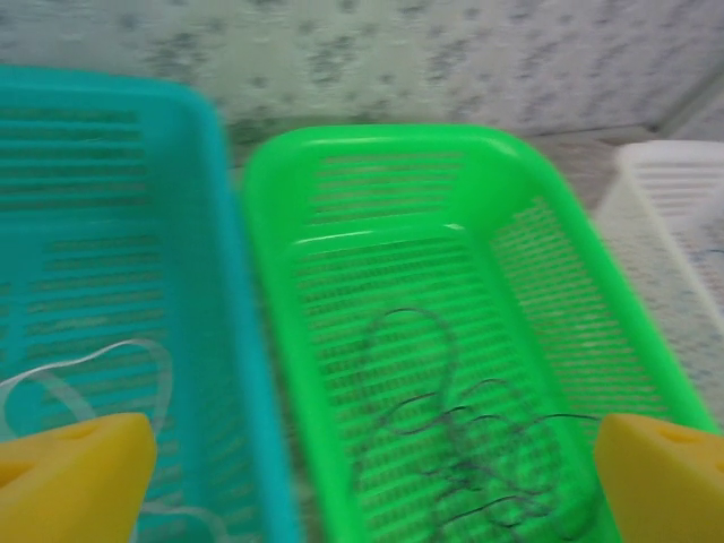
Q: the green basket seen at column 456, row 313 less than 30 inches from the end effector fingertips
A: yes
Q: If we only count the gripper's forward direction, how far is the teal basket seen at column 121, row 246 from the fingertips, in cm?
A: Along where the gripper points, the separation between its tips and the teal basket seen at column 121, row 246 is 22.7 centimeters.
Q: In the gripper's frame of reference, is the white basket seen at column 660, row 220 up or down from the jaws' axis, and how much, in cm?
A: The TCP, moving up or down in gripper coordinates to center on the white basket seen at column 660, row 220, needs to go 4.9 centimeters down.
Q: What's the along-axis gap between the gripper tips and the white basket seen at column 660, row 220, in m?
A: For the fingertips to be even with the white basket seen at column 660, row 220, the arm must advance 0.289 meters.
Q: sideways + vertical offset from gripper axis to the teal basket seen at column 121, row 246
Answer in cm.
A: In the gripper's frame, pointing the fingers straight at the teal basket seen at column 121, row 246 calls for a shift of 18.3 centimeters left and 5.0 centimeters down.
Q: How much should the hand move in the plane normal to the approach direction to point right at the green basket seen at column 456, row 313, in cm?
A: The alignment correction needed for the green basket seen at column 456, row 313 in the gripper's frame is 7.2 centimeters right and 12.6 centimeters down.
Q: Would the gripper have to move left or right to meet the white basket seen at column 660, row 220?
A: Horizontally, the white basket seen at column 660, row 220 is offset from the gripper to the right.
